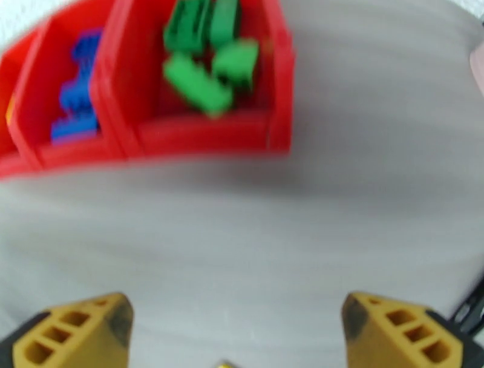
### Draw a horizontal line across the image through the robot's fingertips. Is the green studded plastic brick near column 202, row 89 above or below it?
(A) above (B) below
A

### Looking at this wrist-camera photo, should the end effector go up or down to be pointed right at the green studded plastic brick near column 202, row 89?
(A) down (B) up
B

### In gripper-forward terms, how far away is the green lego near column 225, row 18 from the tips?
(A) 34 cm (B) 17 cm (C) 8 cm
B

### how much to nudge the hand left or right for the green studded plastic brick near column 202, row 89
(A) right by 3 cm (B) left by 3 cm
B

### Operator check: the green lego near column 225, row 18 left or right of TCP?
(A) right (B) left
B

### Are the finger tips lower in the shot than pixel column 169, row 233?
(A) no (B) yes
B

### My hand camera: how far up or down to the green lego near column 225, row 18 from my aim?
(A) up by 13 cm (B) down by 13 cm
A

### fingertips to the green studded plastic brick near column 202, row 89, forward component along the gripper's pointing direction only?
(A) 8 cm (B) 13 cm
B

